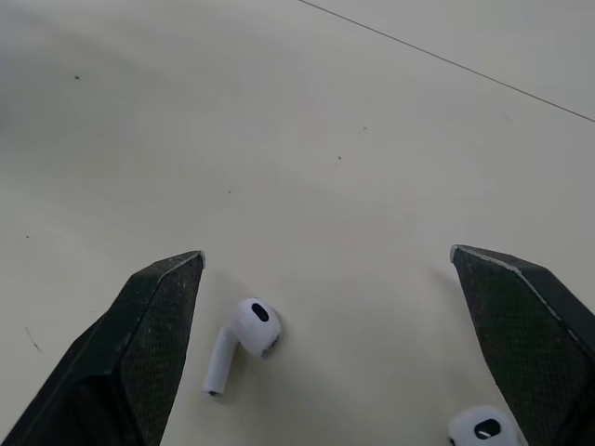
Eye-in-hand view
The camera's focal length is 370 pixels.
[request] Quick one: depth of the surface at x=144, y=295, in centimetres?
[reply] 6.9 cm
[request] is the surface at x=220, y=340 more distant from the lens than the surface at x=142, y=298
Return a boolean.
[reply] true
[request] Estimate how far from the lens the surface at x=510, y=262 is. Report lengths in centimetres.
[reply] 7.9 cm
[request] How far would I have to move to get from the surface at x=586, y=326 to the surface at x=495, y=373 in a straight line, in centimetres?
[reply] 2.6 cm
[request] How far is the surface at x=495, y=373 from where the picture was taken, in centimetres?
[reply] 8.0 cm
